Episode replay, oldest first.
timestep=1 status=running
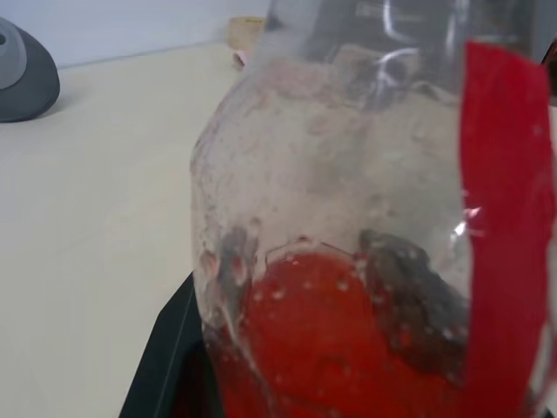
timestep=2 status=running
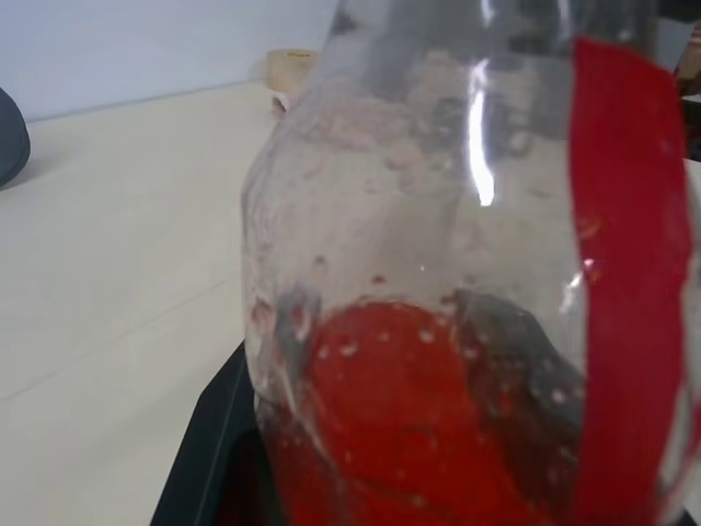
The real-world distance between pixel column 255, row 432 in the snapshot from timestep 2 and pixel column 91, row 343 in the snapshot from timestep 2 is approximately 225 mm.
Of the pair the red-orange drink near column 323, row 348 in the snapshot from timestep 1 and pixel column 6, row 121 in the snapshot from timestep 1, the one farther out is pixel column 6, row 121 in the snapshot from timestep 1.
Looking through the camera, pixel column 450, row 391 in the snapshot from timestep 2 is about 71 mm away.
